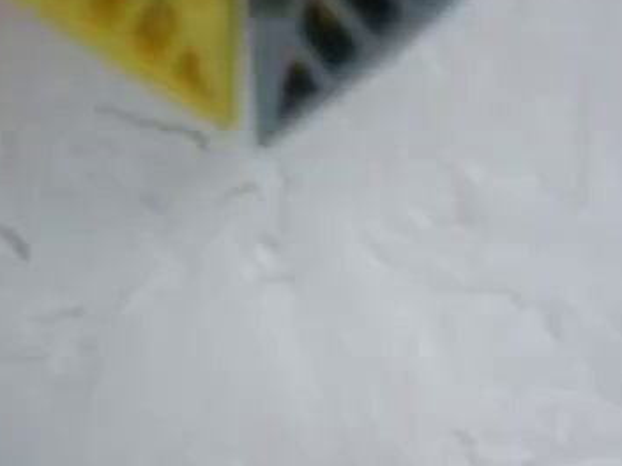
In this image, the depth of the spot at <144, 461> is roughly 14.4 cm.
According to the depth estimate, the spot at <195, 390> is 14.5 cm from the camera.
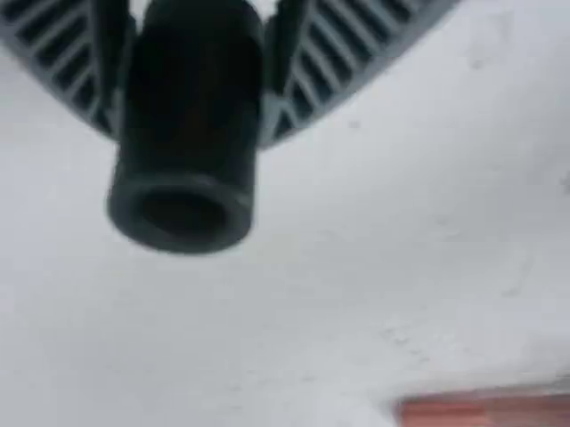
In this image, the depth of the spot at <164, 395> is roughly 19.9 cm.
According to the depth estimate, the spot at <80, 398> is 20.0 cm from the camera.
